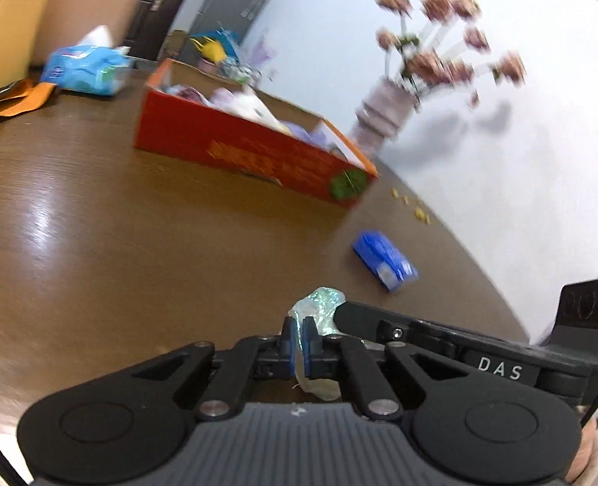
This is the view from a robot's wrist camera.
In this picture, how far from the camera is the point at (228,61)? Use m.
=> 1.965
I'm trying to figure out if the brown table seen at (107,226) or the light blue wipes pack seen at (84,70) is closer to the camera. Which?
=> brown table
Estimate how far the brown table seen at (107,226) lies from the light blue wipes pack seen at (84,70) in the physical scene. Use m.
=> 0.302
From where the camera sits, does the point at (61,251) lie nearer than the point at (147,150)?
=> yes
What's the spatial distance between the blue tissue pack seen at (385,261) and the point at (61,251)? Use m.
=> 0.306
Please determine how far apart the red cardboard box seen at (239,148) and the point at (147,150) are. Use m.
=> 0.105
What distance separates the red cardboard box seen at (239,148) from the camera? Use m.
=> 0.311
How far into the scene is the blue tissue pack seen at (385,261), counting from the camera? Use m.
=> 0.315
